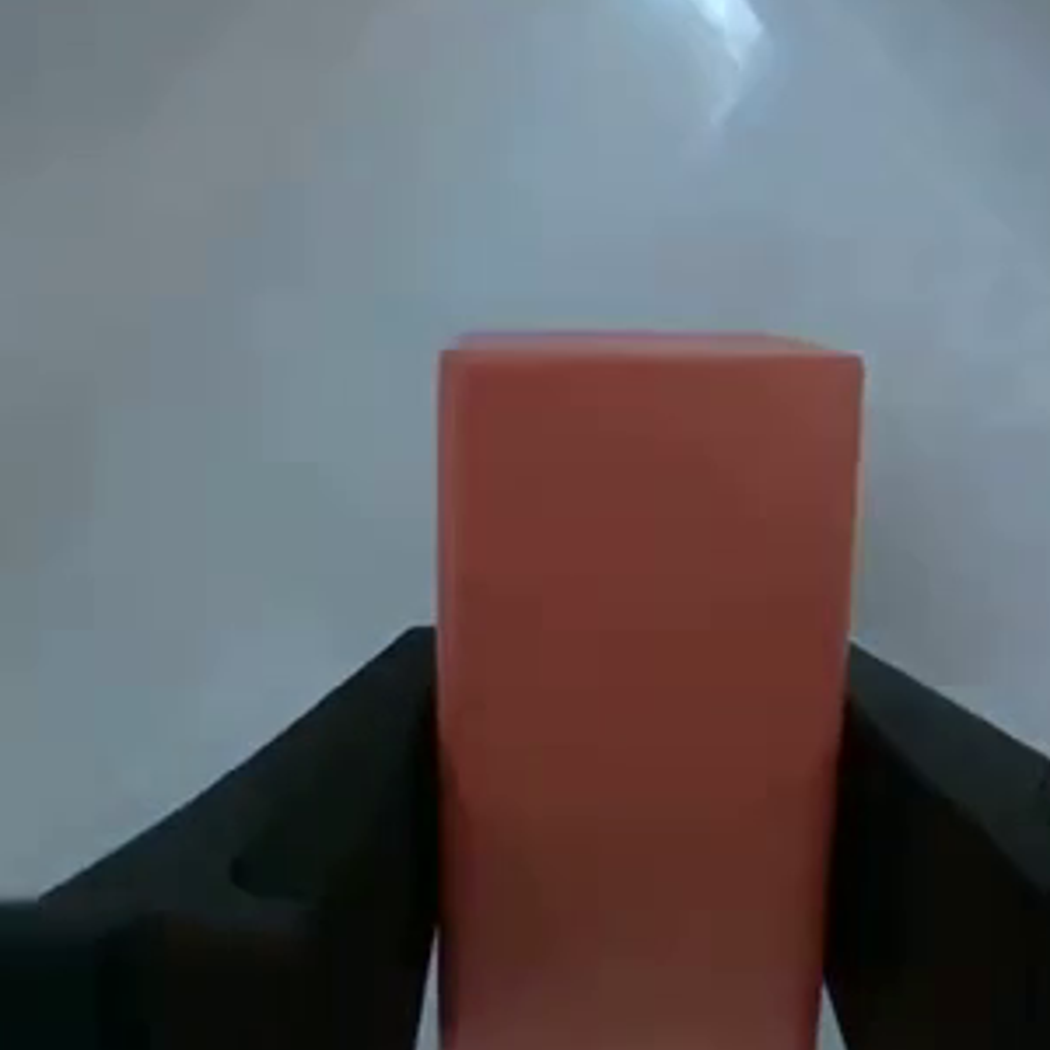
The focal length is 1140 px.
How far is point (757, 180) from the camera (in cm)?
12.9
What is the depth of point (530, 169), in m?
0.132
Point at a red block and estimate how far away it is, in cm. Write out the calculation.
Pixel: (645, 617)
Edges: (438, 718), (844, 722)
Apparent size = √((844 − 438)² + (722 − 718)²) = 406 px
Actual size ≈ 2.9 cm
Depth = focal length × actual size / apparent size = 1140 × 2.9 / 406 = 8.1 cm
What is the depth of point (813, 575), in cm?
8.0
